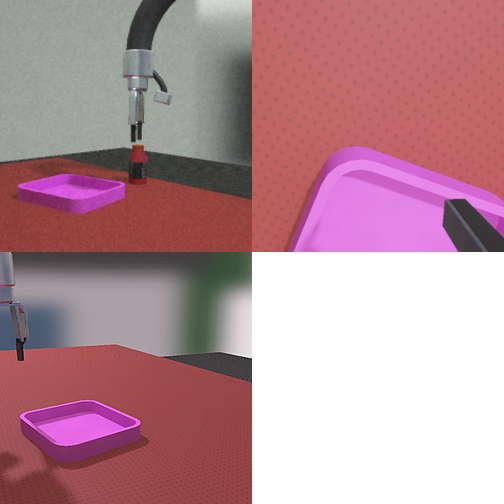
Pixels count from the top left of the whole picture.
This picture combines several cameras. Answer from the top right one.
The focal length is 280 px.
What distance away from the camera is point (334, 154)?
0.22 m

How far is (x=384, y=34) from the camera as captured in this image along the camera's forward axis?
20.5 cm

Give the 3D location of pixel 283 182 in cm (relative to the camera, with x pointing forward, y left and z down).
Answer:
(22.0, 7.8, 4.6)

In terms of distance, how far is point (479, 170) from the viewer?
25.2 centimetres

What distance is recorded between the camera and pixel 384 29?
0.668ft

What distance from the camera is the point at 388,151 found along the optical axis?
0.757 ft

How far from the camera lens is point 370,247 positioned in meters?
0.25

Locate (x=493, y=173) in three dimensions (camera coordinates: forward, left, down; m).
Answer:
(0.255, -0.096, 0.040)

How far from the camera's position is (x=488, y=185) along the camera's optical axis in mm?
257

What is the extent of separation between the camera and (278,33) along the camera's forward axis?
0.620 ft

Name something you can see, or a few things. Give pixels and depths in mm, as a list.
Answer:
- tray [384,235]: 248 mm
